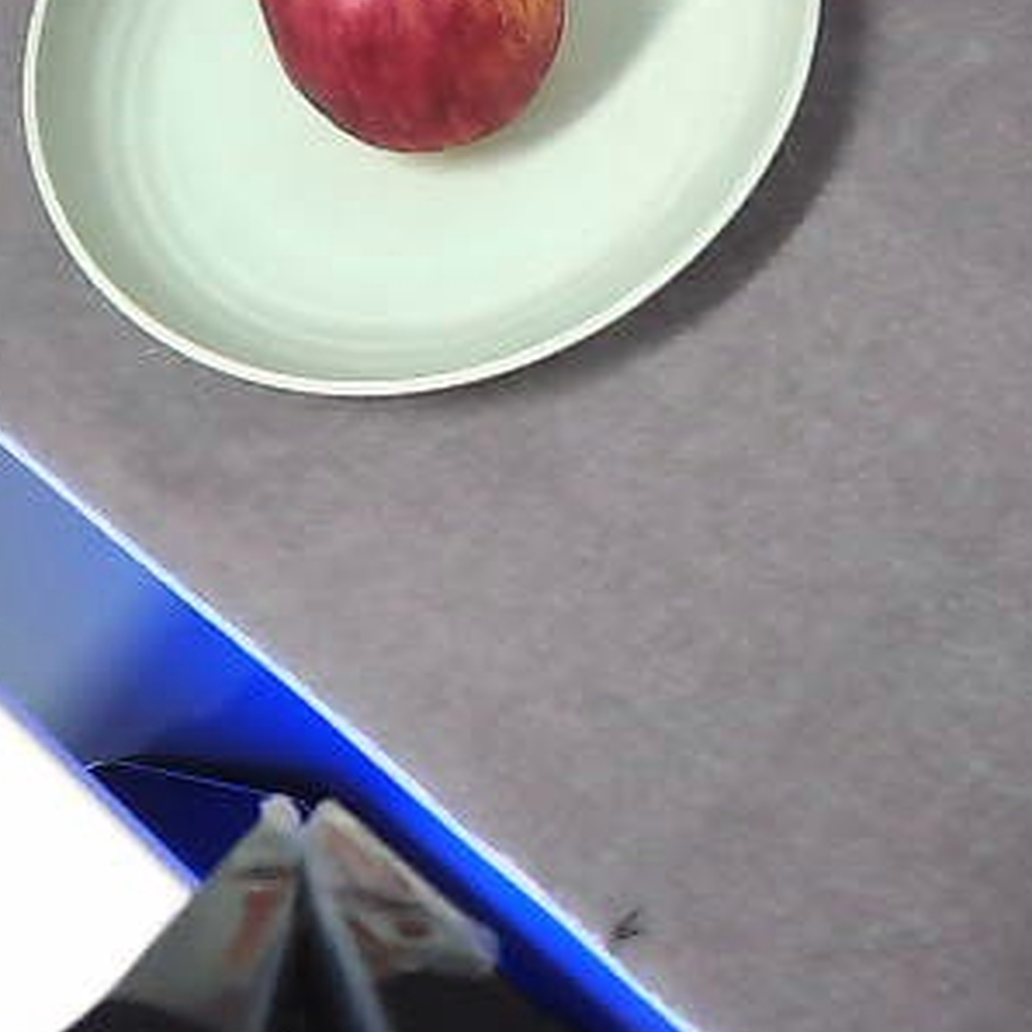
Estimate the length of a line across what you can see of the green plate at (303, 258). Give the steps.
Actual span ~ 20.1 cm
Edge pixels: (25, 62), (808, 62)
Span in the image = 808 - 25 = 783 px
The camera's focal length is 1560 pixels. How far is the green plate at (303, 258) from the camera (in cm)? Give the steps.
Distance from the camera = focal length * actual span / span in the image = 1560 * 20.1 / 783 = 40.0 cm
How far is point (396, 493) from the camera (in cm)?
38.4
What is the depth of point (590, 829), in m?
0.351
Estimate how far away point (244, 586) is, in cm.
38.6
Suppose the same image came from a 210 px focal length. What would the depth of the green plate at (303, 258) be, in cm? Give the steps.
Distance from the camera = focal length * actual span / span in the image = 210 * 20.1 / 783 = 5.4 cm
